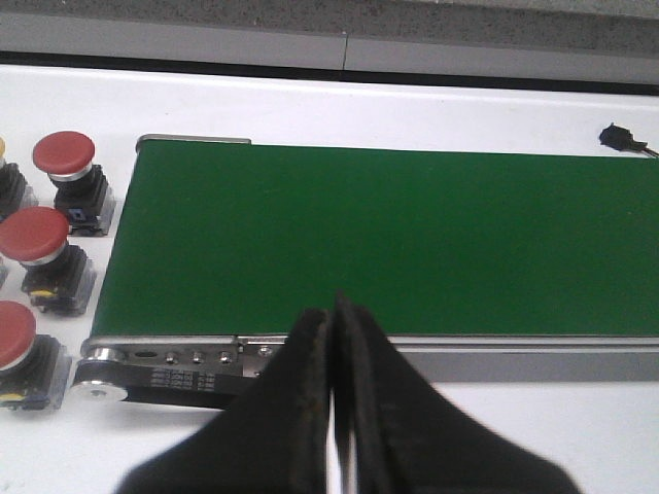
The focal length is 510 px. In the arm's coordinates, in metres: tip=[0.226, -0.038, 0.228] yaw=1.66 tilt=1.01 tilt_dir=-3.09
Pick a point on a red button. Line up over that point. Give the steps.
Red button: at (63, 153)
Where the gripper would land: below the image
Offset right in the image ≈ -0.164 m
Offset up in the image ≈ 0.197 m
Image right, in the arm's axes = (cos(yaw), sin(yaw)) = (cos(1.66), sin(1.66)) = (-0.089, 0.996)
Image up, in the arm's axes = (-sin(yaw), cos(yaw)) = (-0.996, -0.089)
Move = offset right × image right + offset up × image up = -0.164 × (-0.089, 0.996) + 0.197 × (-0.996, -0.089) = (-0.182, -0.181) m
Target = tip + move = (0.226, -0.038) + (-0.182, -0.181) = (0.044, -0.219) m
Distance to move = √((-0.182)² + (-0.181)²) = 0.257 m
Lined up before the move (within 0.02 m)? 0.257 ≥ 0.02, so no
